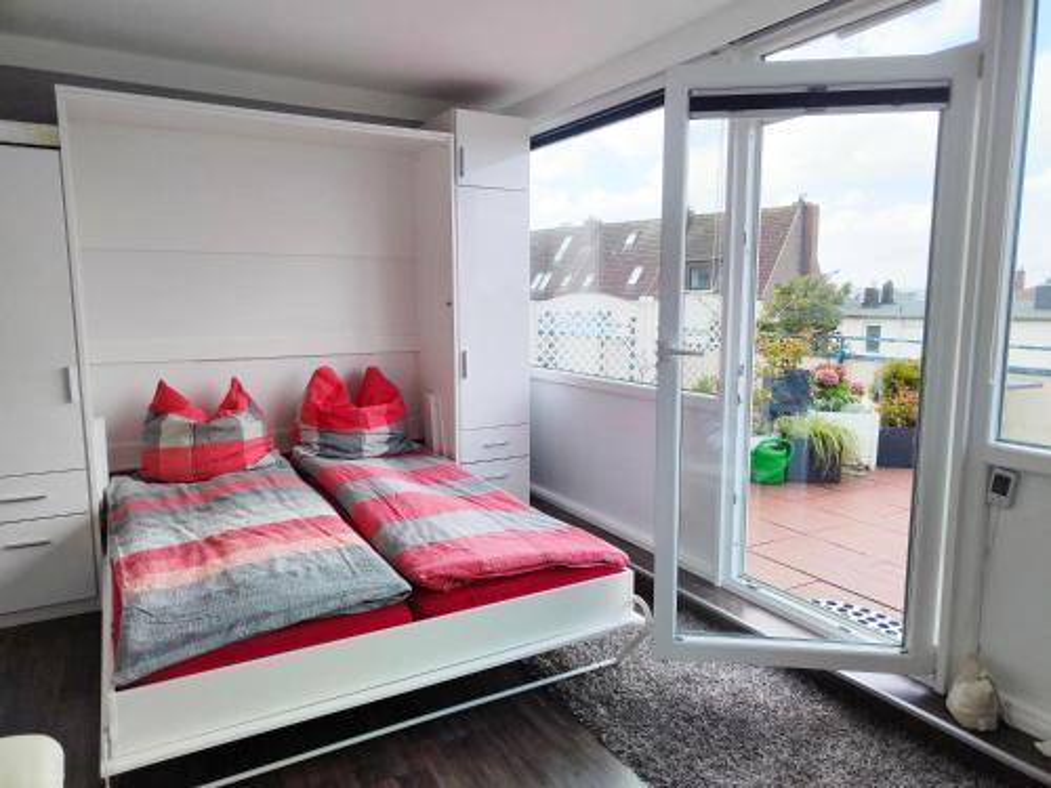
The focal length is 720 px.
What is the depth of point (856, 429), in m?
2.582
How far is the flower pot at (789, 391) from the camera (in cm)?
281.2
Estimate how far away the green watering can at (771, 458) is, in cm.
292.8
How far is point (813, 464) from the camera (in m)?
2.791
